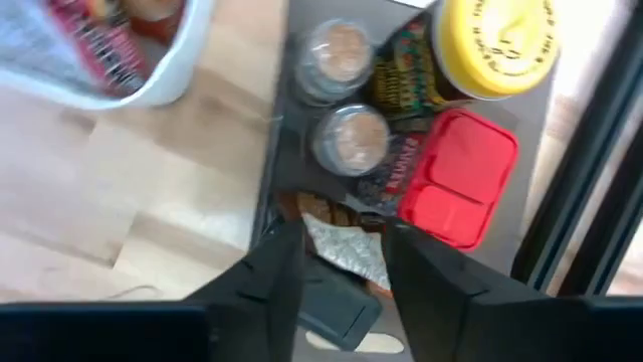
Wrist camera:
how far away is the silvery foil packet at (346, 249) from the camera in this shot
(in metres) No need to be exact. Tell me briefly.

Around 0.19 meters.

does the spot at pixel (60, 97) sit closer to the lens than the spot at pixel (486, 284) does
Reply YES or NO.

NO

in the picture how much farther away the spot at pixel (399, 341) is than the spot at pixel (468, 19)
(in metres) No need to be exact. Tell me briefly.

0.15 meters.

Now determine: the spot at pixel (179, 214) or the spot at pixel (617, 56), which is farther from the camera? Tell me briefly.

I think the spot at pixel (617, 56).

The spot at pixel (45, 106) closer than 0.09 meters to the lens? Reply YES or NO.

NO

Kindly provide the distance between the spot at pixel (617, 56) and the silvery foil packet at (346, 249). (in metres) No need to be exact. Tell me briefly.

roughly 0.28 meters

